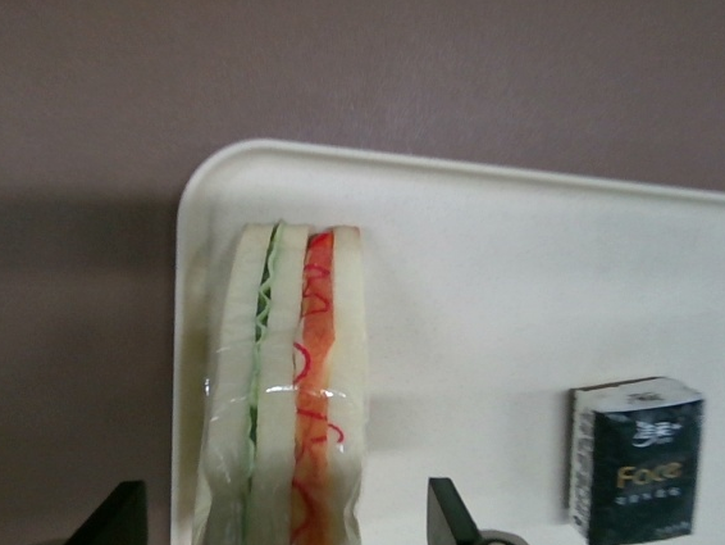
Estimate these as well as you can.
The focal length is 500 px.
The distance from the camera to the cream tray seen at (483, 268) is 0.224m.
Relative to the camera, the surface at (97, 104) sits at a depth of 0.192m.
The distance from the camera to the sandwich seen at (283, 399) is 0.142m.
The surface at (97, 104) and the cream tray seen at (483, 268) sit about 0.172m from each other.
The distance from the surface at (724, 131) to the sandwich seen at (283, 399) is 0.230m.
